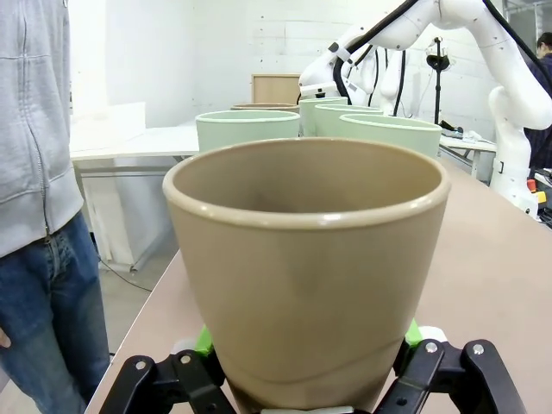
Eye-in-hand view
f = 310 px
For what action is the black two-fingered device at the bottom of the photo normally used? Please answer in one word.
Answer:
Gripping
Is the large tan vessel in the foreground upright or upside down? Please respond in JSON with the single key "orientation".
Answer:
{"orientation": "upright"}
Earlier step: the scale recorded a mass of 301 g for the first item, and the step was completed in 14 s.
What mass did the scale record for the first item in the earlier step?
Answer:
It recorded 301 g.
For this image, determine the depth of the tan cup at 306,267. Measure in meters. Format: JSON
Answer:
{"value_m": 0.06}
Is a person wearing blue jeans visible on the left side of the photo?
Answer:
Yes, one is visible.
